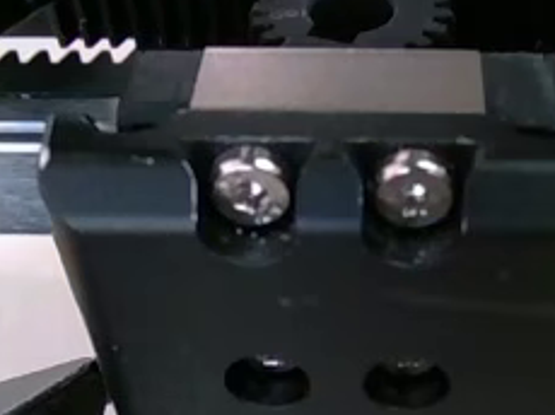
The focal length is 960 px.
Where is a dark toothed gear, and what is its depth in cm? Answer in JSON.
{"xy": [341, 6], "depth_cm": 8.1}
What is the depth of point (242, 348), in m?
0.066
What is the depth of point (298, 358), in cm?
6.7
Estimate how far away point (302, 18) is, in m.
0.077
